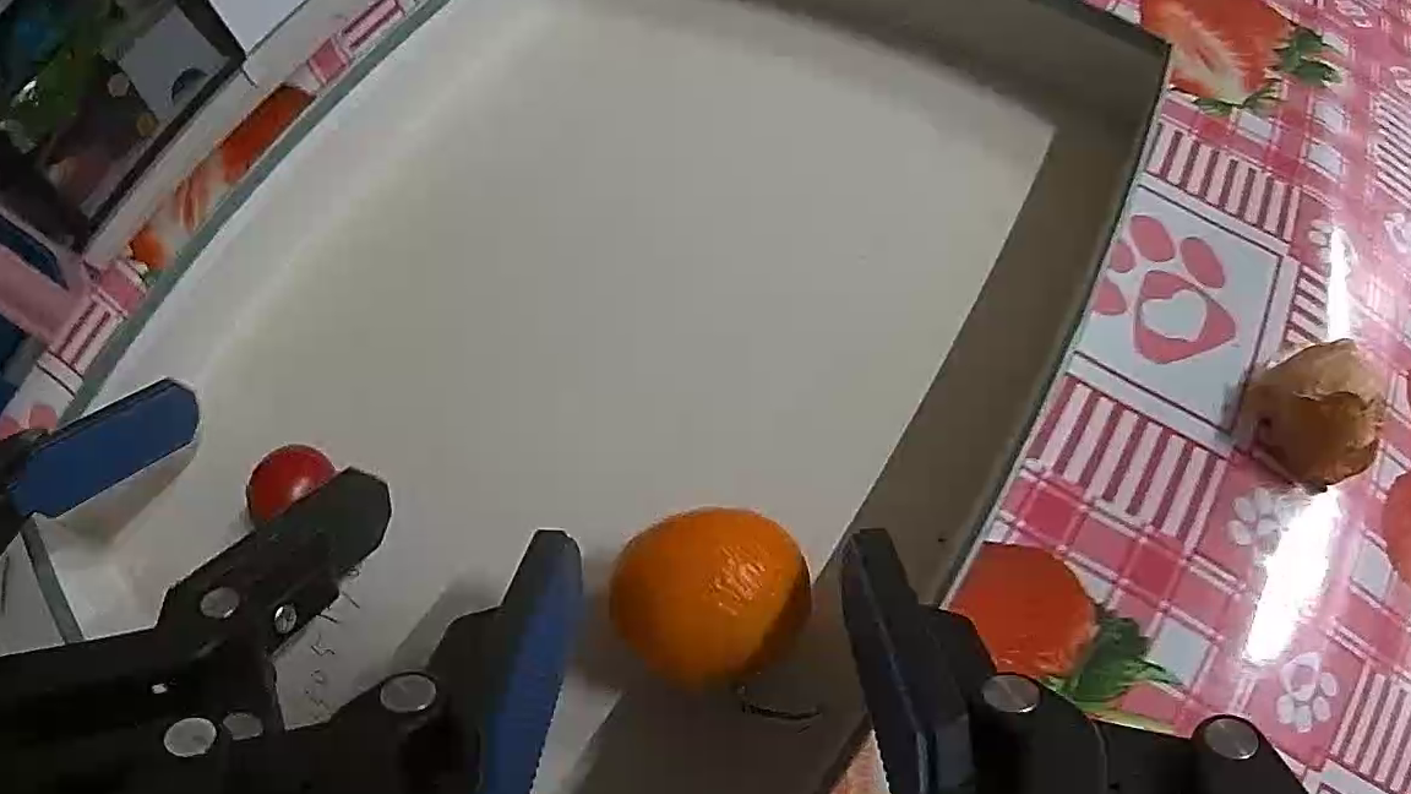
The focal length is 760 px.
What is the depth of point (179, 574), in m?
0.17
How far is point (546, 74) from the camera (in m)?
0.23
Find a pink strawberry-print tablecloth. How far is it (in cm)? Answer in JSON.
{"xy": [1316, 202], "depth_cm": 17.0}
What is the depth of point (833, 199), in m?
0.19
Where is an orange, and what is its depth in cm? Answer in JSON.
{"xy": [709, 597], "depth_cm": 12.0}
